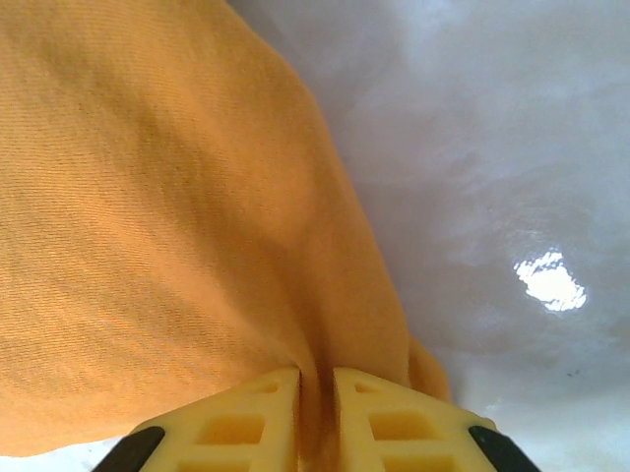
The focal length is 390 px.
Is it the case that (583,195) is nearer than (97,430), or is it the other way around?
(583,195)

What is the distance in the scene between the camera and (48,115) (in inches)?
3.97

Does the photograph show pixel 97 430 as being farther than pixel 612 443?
Yes

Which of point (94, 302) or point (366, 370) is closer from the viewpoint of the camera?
point (366, 370)

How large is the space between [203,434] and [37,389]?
8.7 centimetres

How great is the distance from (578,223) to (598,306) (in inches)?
0.81

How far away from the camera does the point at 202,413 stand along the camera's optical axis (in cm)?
6.9

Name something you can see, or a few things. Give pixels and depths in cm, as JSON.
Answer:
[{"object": "t-shirt", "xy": [148, 197], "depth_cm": 10.1}]

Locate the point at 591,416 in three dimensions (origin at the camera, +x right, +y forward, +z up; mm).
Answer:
(69, 95, -44)

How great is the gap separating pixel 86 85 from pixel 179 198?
0.123 ft

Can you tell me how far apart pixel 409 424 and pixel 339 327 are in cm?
2.7

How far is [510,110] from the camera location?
8.6cm

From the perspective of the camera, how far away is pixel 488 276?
94mm

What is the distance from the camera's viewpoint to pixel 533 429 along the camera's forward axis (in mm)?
99

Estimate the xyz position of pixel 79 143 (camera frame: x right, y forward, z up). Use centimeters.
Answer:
(-6.2, 10.1, 2.6)

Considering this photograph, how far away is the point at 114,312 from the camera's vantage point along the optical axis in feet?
0.364

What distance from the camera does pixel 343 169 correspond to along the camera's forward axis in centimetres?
9.4

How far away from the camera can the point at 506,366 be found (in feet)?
0.320
